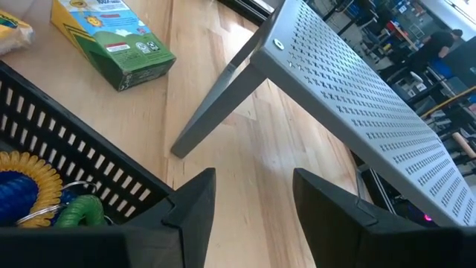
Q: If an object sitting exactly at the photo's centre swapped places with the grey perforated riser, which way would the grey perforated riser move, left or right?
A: Left.
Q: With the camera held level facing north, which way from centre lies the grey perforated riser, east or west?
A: East.
